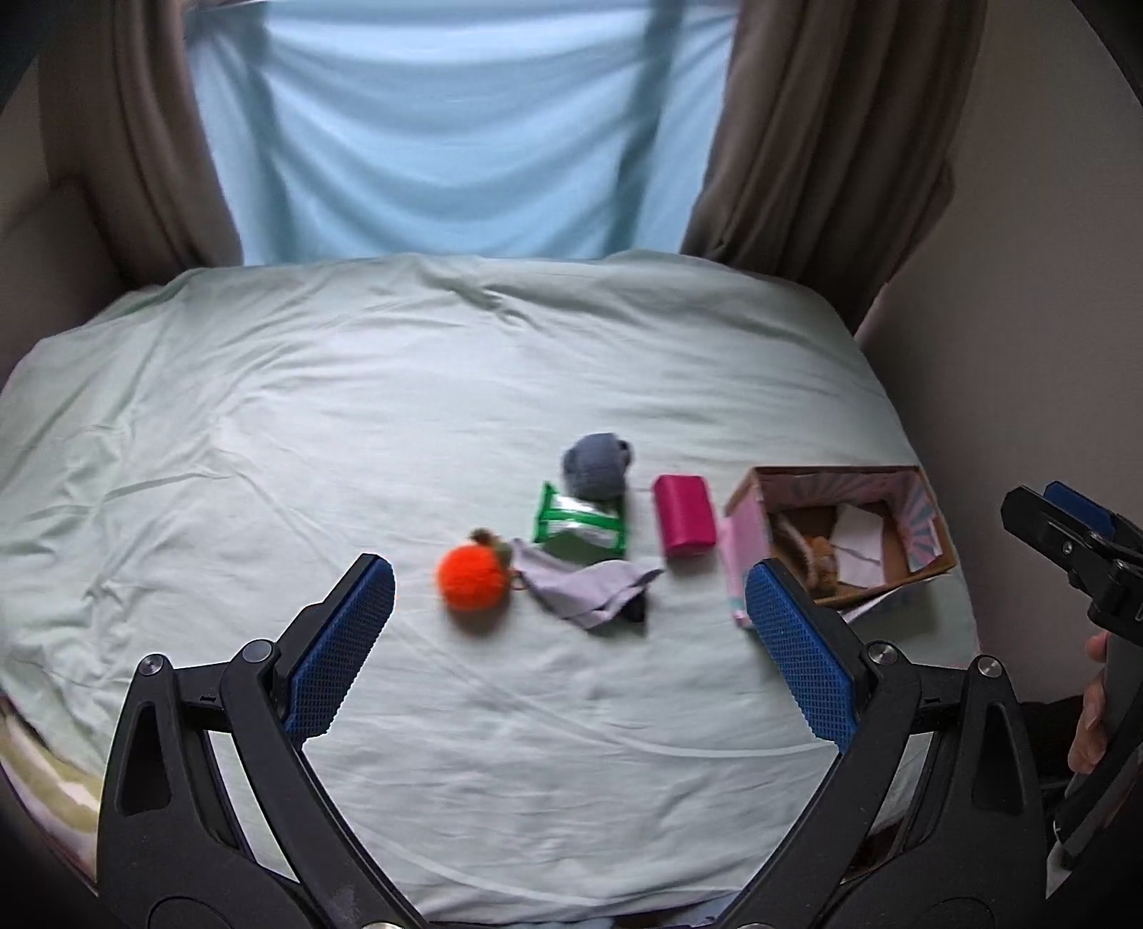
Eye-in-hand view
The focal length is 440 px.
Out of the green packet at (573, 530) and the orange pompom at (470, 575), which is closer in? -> the orange pompom
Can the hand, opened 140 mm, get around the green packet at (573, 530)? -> yes
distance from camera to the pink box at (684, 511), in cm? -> about 54.5 cm
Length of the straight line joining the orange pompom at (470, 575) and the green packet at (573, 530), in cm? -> about 13.8 cm
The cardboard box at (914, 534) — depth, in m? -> about 0.517 m
